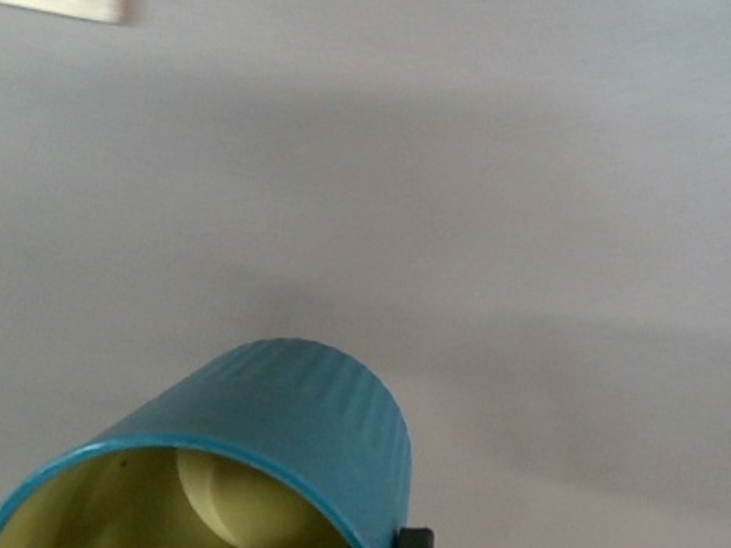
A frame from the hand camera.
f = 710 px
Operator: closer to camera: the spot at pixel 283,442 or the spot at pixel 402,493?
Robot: The spot at pixel 283,442.
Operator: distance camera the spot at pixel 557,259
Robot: 12.0 in.
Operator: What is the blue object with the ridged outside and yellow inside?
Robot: A cup
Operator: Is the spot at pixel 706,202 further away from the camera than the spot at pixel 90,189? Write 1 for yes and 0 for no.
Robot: 0
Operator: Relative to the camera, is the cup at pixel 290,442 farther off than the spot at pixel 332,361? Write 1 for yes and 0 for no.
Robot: 0
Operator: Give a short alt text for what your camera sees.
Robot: A blue cup with a yellow inside at the lower left of a plain grey surface.
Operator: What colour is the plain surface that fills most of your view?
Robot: Grey
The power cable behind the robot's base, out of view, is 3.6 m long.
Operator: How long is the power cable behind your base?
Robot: 3.6 m
